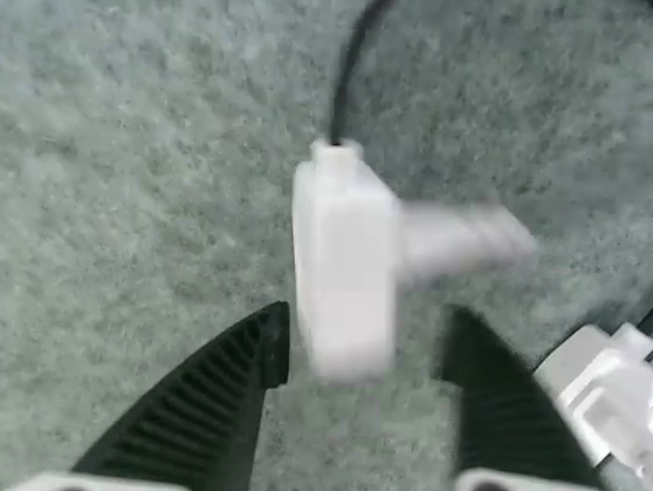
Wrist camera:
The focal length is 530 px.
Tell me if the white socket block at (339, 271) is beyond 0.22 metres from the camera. No
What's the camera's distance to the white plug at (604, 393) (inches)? 6.4
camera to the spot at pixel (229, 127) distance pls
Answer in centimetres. 15.7
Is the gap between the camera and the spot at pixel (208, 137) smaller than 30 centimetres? Yes
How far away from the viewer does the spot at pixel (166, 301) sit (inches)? 7.0
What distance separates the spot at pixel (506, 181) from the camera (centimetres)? 16.3
